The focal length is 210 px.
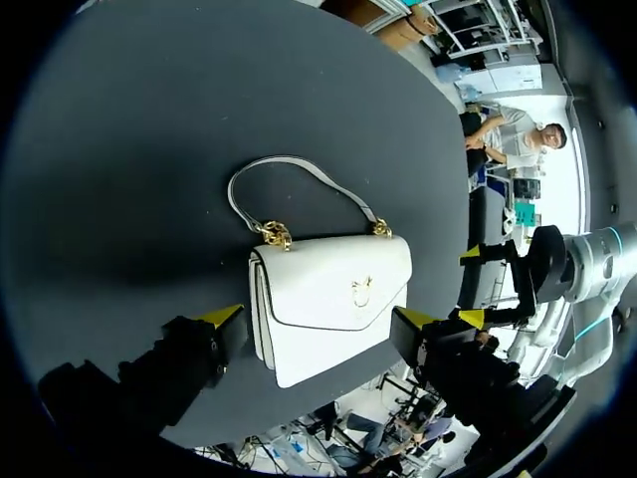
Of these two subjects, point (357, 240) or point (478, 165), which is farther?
point (478, 165)

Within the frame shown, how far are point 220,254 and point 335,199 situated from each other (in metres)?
0.144

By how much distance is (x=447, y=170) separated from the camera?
1.447 ft

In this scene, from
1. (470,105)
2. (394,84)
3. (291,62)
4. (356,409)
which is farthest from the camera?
(470,105)

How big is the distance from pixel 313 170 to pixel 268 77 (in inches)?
4.90

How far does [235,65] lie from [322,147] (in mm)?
145

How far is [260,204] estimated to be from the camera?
19.8 cm

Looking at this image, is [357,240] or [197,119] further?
[357,240]

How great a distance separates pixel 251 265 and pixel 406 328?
0.148 meters

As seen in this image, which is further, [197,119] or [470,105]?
[470,105]

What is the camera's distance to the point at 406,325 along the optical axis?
8.7 centimetres

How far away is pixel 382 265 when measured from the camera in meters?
0.233

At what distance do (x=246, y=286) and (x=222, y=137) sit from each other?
14.7 cm

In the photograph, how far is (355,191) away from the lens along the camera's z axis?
10.49 inches

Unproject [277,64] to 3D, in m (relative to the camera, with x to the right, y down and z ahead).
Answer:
(-0.048, -0.204, 0.184)

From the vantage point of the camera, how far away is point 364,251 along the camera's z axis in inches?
8.68

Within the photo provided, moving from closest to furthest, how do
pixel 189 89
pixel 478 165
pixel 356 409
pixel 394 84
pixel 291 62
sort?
pixel 189 89 < pixel 291 62 < pixel 394 84 < pixel 478 165 < pixel 356 409

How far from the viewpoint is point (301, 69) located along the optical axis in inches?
7.92

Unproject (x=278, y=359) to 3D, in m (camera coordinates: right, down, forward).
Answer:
(-0.035, 0.108, 0.160)

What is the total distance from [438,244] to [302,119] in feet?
1.303

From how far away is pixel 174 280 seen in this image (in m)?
0.157

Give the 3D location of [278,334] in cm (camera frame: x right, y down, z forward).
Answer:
(-3.3, 8.1, 16.1)

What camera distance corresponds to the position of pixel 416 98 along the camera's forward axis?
1.145 feet
